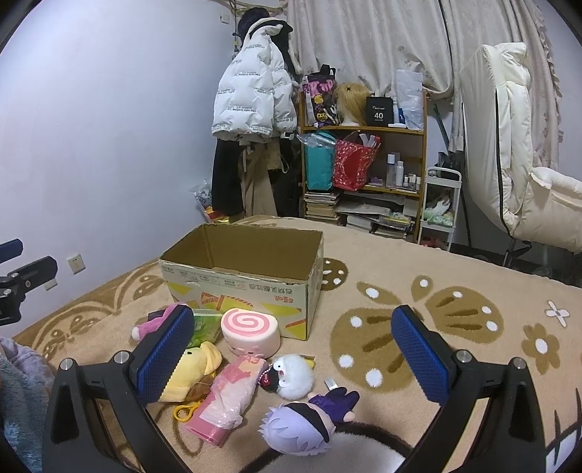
- The white puffer jacket at x=253, y=99 vs pixel x=117, y=312: is the first one nearer the camera? Reply YES or NO.
- NO
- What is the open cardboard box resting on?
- The box is on the bed with the beige patterned cover.
- Find the real distance, not the image one, between the empty cardboard box at x=253, y=280 and pixel x=188, y=333.
- Just about 192 mm.
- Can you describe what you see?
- A cluttered bedroom with an open cardboard box and several toys and other items on a beige patterned bed cover, with a coat rack and a shelf full of things behind it.
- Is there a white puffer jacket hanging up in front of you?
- Yes, there is.
- What's the camera's distance to the empty cardboard box at x=253, y=280?
- About 287 mm.
